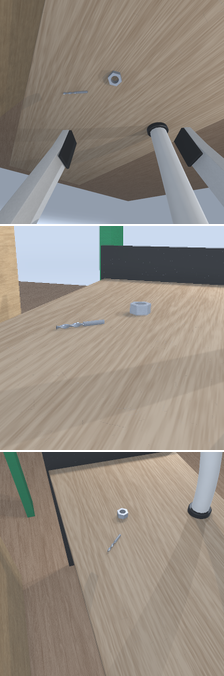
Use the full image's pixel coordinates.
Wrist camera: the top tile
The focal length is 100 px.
Q1. Say how far the nut seen at 114,82 is from the surface at 22,21.
A1. Around 0.839 m, point to point.

Q2. What is the depth value of the nut seen at 114,82?
A2. Roughly 0.334 m from the viewpoint.

Q3. Guess how far the surface at 10,72 is from the lens.
A3. Depth: 0.836 m.

Q4. Distance of the surface at 189,78 from the lens?
A4. That's 0.321 m.

Q5. Say whether the surface at 213,71 is located less than 0.6 m from the camera that shot this. Write 1 for yes and 0 for no.
A5. 1

Q6. Judging from the image, how far is the surface at 189,78 from the surface at 100,51?
A6. I get 0.281 m.

Q7. please estimate depth for the surface at 100,51
A7. Approximately 0.289 m.

Q8. When you look at this photo, can you tell me which of the two, the surface at 22,21 or the surface at 16,108, is positioned farther away from the camera that took it?
A8. The surface at 16,108 is further.

